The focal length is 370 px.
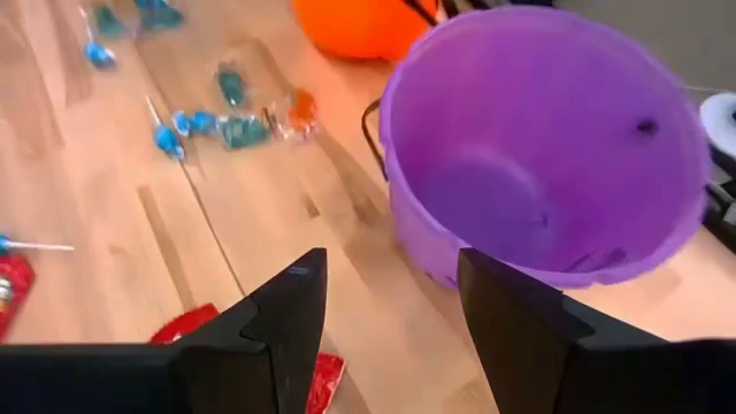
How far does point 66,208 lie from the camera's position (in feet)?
1.08

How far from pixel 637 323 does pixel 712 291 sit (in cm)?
7.0

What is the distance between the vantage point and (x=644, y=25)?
425 mm

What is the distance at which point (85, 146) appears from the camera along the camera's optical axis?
35.6cm

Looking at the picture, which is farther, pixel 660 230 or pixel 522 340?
pixel 660 230

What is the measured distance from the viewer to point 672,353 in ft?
0.14

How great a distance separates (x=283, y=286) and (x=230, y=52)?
1.298 feet

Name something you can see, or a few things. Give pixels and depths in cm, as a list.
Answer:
- purple bucket (541, 150): 30.6 cm

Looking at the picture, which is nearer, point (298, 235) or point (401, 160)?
point (401, 160)

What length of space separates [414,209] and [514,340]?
108mm

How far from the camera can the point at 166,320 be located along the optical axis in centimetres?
28.9

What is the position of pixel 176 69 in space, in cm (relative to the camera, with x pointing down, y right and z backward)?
(-14.3, -20.2, -39.5)

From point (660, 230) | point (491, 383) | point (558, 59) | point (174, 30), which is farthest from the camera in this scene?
point (174, 30)

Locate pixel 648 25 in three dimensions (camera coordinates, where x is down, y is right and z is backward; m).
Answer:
(-0.204, 0.324, -0.424)

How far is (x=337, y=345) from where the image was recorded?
0.28 metres

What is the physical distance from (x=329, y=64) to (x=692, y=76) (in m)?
0.39

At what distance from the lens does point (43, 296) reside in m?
0.30

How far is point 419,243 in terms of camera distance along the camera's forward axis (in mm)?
218
